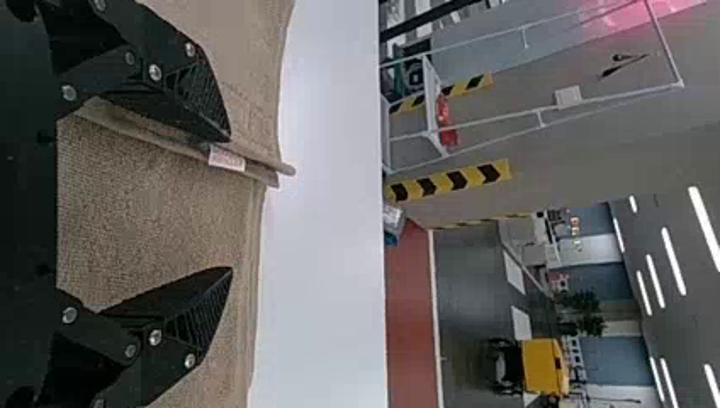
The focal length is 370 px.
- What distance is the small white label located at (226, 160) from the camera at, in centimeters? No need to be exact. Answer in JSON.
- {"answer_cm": 25}
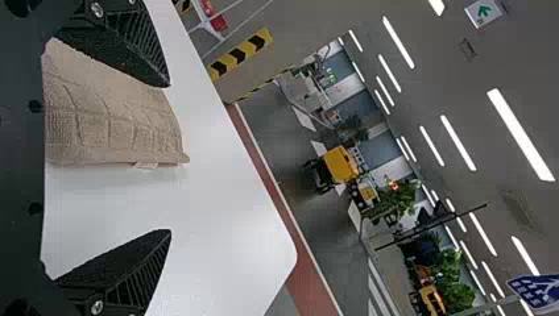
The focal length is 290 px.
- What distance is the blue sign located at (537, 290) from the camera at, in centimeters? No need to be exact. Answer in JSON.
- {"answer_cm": 231}
